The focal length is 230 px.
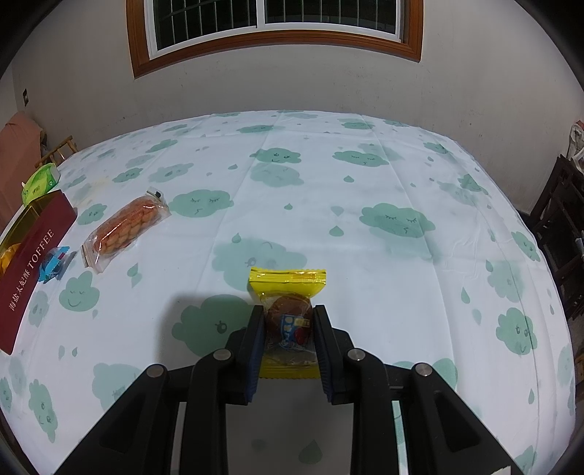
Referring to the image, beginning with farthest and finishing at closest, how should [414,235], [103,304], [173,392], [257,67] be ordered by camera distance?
[257,67] → [414,235] → [103,304] → [173,392]

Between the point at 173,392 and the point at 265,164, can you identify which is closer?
the point at 173,392

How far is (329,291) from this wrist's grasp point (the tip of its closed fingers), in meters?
0.031

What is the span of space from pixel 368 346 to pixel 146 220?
20.9 cm

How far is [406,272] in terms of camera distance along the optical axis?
0.148 meters

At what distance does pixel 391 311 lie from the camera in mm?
130

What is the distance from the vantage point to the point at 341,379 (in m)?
0.068

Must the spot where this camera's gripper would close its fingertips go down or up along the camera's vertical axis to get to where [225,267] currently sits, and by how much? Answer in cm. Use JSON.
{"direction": "up", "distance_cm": 2.6}

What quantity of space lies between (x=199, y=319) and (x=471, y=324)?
18.8cm

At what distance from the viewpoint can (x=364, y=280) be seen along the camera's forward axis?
0.145m

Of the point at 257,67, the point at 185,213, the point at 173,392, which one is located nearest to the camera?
the point at 173,392

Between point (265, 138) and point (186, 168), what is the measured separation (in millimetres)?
128

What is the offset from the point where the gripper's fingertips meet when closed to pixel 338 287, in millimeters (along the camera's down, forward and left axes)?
(-14, 14, -32)

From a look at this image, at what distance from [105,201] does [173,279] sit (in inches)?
8.27

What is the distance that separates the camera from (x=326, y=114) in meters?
0.405

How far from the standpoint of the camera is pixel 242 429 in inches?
3.44

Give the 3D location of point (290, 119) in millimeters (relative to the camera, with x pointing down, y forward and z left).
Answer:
(-254, 375, -5)

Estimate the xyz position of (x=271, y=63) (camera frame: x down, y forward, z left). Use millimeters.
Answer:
(-900, 780, 80)

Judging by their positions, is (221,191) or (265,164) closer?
(221,191)

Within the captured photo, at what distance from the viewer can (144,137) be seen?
40.4cm

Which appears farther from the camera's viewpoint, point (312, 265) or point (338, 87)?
point (338, 87)

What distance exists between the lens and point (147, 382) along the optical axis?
57mm

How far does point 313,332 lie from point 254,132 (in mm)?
331

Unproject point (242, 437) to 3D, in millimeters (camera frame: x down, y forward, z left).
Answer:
(94, 85, 23)

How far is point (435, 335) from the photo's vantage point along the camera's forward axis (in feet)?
0.378

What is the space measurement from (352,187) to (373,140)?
6.47 inches

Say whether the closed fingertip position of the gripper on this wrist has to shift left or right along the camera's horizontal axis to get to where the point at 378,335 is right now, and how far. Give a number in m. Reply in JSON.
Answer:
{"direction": "right", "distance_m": 0.053}
